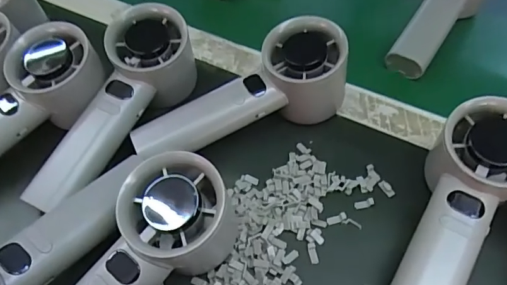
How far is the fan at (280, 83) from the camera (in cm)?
30.1
